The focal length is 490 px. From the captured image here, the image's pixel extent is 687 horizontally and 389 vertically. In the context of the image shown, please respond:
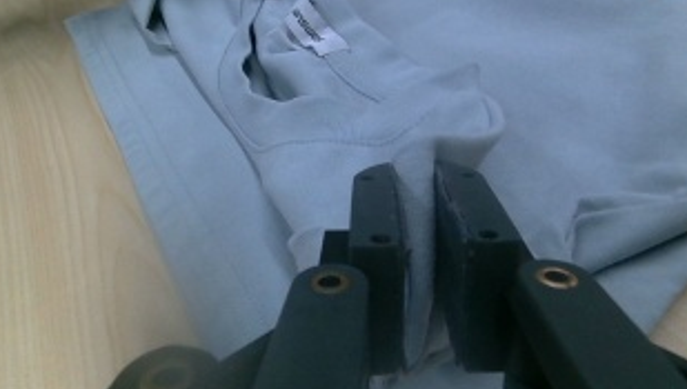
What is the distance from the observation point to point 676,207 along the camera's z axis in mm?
116

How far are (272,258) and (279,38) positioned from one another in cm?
13.1

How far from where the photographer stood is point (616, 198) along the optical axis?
0.135 metres

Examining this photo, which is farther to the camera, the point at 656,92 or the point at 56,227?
the point at 56,227

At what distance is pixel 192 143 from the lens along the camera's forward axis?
22.2 cm

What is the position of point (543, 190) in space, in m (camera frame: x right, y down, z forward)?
(0.066, -0.001, 0.156)

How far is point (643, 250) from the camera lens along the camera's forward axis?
122 millimetres

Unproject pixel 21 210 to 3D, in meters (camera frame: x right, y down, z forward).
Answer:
(-0.142, 0.007, 0.222)

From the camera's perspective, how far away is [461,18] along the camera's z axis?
231mm

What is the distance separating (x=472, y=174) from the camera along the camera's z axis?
10.2 cm

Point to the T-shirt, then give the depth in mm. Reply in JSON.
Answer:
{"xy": [592, 76], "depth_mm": 182}

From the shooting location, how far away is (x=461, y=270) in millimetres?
77

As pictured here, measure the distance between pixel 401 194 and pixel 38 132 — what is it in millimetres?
238

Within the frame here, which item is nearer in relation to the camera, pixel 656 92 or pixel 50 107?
pixel 656 92

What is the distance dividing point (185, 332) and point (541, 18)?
0.196 metres

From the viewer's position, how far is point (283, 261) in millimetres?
167

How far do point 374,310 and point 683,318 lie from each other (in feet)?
0.322

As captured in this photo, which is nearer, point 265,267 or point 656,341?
point 656,341
